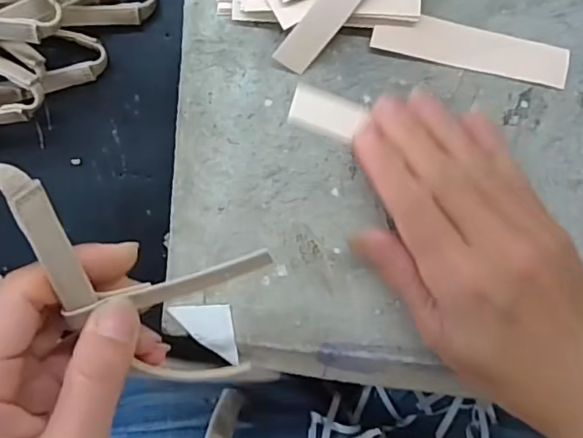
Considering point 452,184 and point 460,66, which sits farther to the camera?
point 460,66

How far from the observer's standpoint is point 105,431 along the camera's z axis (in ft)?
0.606

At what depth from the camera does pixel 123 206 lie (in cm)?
28.3

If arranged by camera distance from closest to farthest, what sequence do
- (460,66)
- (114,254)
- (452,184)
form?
(114,254) < (452,184) < (460,66)

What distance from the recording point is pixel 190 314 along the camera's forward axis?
0.264m

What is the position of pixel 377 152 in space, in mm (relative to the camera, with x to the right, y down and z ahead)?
(38, -30, 254)

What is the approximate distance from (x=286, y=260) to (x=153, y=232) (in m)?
0.072

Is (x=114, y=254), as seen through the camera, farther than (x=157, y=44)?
No

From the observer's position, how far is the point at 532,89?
273mm

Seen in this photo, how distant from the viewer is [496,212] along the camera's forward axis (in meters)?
0.240

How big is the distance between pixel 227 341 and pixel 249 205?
0.212ft

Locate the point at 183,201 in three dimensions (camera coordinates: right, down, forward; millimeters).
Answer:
(-51, -9, 262)

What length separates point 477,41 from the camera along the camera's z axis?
10.56 inches

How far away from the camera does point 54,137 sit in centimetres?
28.1

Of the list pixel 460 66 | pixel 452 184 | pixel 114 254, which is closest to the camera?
pixel 114 254

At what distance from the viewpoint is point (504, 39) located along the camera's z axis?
0.884 ft

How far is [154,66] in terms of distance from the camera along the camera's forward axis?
0.938 feet

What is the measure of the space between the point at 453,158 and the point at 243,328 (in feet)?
0.401

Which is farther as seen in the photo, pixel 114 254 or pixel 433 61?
pixel 433 61

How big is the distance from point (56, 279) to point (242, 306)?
102 millimetres

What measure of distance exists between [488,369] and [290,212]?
106 millimetres

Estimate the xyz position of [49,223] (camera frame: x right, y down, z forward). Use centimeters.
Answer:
(-7.8, 0.1, 17.4)

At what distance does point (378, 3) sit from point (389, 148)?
0.219 ft
